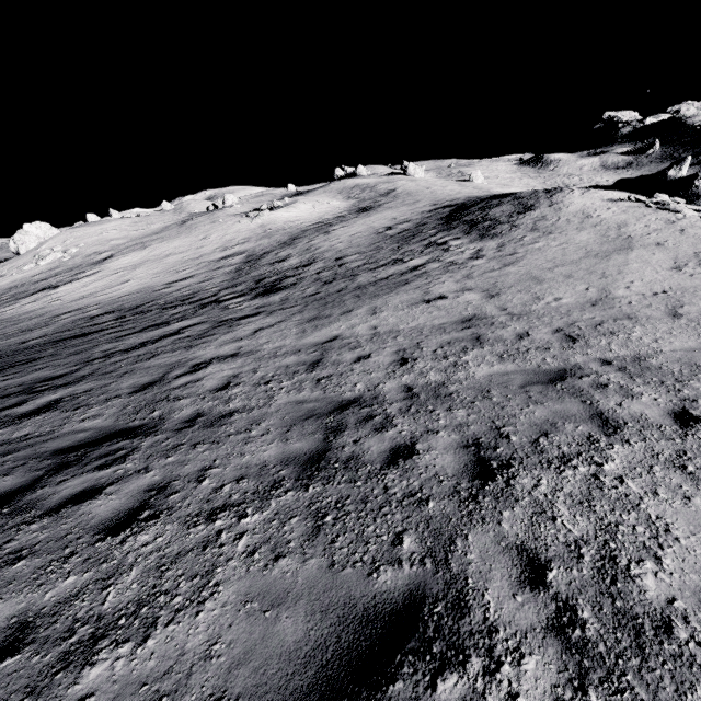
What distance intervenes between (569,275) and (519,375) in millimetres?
8287

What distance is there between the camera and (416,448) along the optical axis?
15.8 feet

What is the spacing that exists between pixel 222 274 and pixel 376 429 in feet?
73.3

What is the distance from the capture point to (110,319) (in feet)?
58.3

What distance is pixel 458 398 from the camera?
246 inches

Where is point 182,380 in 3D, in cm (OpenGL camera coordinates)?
(-410, -74, -855)

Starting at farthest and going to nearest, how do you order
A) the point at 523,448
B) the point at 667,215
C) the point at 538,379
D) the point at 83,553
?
the point at 667,215, the point at 538,379, the point at 523,448, the point at 83,553

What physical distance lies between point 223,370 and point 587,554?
797 centimetres

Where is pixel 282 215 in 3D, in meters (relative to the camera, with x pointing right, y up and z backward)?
(-8.06, 15.93, -41.28)

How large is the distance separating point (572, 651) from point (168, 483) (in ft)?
14.6

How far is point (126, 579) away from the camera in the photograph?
3.15 metres

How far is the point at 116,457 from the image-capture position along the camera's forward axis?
17.8 feet

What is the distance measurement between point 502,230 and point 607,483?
64.4 ft

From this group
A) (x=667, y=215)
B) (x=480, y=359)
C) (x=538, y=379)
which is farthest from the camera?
(x=667, y=215)

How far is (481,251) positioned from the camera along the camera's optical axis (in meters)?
17.7

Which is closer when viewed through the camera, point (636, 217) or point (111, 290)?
point (636, 217)

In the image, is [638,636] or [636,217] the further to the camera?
[636,217]

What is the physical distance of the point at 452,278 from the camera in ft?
48.0

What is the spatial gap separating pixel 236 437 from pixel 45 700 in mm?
3479

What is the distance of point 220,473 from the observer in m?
4.68

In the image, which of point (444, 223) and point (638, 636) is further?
point (444, 223)

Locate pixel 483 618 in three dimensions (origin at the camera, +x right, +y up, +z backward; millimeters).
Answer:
(960, -1933, -2529)

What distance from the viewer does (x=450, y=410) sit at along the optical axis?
19.1 feet
